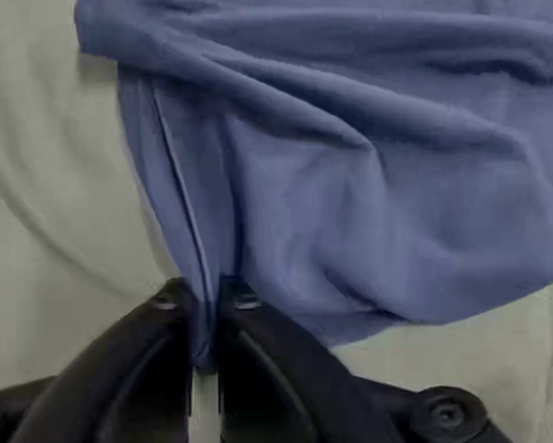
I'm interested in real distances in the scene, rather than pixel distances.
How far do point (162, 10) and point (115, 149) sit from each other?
8.2 cm

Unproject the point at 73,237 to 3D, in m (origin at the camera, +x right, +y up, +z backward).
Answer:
(-0.079, -0.010, -0.115)

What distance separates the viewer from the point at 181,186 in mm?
143

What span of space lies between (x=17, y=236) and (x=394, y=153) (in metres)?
0.190

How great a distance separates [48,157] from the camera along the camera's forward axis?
0.115 metres

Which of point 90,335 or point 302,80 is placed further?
point 302,80

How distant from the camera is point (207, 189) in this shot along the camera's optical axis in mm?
147

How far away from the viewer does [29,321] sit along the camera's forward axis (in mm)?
107

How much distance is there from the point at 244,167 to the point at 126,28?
0.089 m

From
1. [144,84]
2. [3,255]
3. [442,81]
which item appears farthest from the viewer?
[442,81]

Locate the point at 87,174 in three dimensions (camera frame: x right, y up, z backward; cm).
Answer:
(-7.7, 1.7, -11.9)

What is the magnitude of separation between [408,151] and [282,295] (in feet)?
0.337

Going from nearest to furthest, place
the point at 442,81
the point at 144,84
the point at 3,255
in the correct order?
the point at 3,255 < the point at 144,84 < the point at 442,81

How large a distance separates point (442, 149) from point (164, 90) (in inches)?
6.19

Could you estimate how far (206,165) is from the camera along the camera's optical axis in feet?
0.482

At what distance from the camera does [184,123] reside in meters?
0.144

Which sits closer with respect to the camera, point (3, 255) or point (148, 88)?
point (3, 255)

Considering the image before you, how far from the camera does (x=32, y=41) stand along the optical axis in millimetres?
116

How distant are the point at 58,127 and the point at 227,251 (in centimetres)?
9.4

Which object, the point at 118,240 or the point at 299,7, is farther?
the point at 299,7

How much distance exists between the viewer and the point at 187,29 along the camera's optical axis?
141mm

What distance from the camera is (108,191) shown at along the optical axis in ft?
0.399

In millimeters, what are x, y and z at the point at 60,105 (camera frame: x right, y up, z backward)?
(-94, 48, -116)
